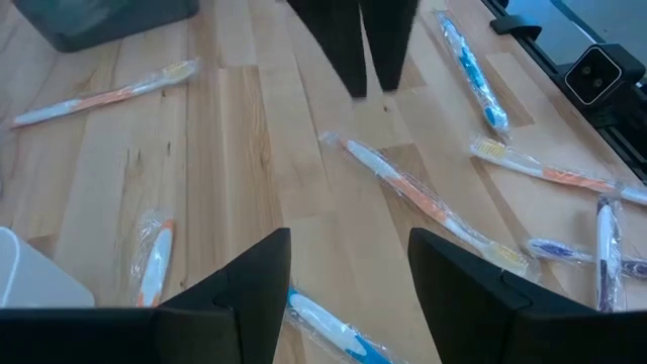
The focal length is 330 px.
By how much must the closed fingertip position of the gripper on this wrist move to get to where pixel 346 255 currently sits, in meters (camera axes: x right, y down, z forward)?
(0.006, 0.034, 0.140)

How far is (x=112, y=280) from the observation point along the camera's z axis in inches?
9.30

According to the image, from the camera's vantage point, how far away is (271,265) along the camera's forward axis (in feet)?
0.250

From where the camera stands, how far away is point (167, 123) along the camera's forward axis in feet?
1.053

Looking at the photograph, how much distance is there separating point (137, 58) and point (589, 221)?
48.3cm

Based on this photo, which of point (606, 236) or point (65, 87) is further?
point (65, 87)

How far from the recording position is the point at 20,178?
0.930ft

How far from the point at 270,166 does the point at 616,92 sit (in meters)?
0.329

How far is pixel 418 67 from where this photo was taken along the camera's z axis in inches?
14.64

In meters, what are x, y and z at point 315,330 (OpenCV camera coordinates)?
(-0.006, 0.097, 0.218)

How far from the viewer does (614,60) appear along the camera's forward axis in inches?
11.68

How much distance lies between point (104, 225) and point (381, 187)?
9.01 inches

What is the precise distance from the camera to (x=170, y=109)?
0.331 m

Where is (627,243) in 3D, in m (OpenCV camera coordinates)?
(0.240, 0.046, 0.257)

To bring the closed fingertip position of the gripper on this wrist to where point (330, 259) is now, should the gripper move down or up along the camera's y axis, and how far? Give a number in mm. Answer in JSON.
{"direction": "down", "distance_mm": 37}

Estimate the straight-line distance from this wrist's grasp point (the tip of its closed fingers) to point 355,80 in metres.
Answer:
0.125

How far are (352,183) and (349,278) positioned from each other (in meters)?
0.084

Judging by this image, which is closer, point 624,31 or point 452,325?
point 452,325

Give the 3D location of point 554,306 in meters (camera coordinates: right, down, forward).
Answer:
(0.042, 0.022, 0.059)

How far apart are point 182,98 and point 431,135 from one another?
0.257m

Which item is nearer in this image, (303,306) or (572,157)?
(303,306)

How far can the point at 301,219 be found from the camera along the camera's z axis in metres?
0.266

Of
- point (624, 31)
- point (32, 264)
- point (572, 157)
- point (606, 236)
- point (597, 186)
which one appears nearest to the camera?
point (32, 264)

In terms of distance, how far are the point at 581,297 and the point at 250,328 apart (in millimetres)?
268

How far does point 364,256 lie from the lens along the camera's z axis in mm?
250

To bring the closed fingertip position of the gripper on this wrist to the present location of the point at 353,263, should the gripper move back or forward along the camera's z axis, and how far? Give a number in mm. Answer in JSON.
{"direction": "forward", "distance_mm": 137}

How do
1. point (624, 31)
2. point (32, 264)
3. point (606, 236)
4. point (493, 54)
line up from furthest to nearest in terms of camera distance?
point (624, 31) > point (493, 54) > point (606, 236) > point (32, 264)
